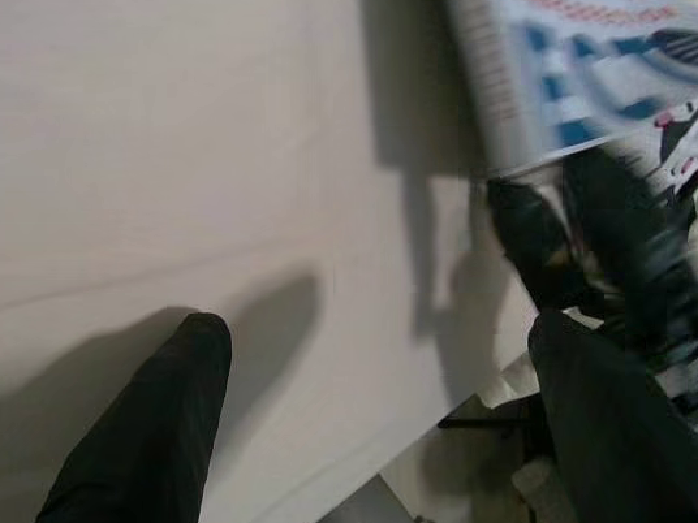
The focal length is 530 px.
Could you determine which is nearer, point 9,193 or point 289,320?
point 9,193

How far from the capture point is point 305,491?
140 mm

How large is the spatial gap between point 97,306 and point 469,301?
0.500 ft

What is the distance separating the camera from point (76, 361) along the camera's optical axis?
86 millimetres

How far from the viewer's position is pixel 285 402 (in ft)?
0.425

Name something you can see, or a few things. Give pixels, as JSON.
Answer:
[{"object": "book", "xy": [568, 64]}]

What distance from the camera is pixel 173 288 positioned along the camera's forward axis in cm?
9.9

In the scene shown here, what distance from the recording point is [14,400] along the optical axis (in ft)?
0.260

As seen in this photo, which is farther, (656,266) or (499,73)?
(656,266)

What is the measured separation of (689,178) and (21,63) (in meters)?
0.394

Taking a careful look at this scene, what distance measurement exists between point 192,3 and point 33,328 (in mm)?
60

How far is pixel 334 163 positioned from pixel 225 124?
35 millimetres

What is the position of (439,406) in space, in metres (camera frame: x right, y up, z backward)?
(0.035, -0.056, -0.207)

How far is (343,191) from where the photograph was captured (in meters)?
0.136

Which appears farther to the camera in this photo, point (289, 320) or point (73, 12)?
point (289, 320)

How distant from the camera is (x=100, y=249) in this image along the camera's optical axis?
0.285ft

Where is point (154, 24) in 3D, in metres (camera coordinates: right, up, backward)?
(-0.032, 0.039, -0.088)

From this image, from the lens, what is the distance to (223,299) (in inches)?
4.30
